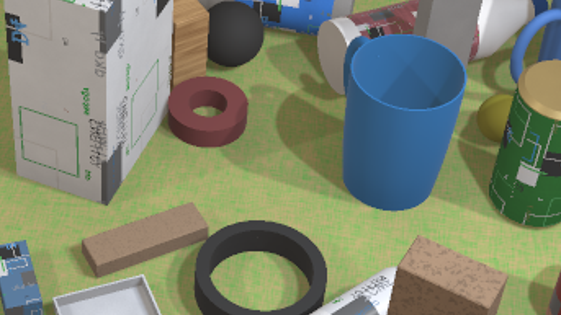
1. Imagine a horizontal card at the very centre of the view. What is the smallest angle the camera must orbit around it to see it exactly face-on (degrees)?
45 degrees
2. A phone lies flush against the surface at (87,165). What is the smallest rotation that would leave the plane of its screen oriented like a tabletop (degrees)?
90 degrees
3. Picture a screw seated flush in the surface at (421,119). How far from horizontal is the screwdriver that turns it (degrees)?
0 degrees
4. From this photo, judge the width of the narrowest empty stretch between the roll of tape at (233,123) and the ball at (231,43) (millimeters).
20 mm
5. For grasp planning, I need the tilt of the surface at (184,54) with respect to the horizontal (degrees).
90 degrees
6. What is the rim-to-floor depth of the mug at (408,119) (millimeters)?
111 mm
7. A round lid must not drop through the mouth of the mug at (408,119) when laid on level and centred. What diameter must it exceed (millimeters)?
83 mm
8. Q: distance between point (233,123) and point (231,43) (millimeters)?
78 mm
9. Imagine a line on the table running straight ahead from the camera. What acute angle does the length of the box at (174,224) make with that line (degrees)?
56 degrees
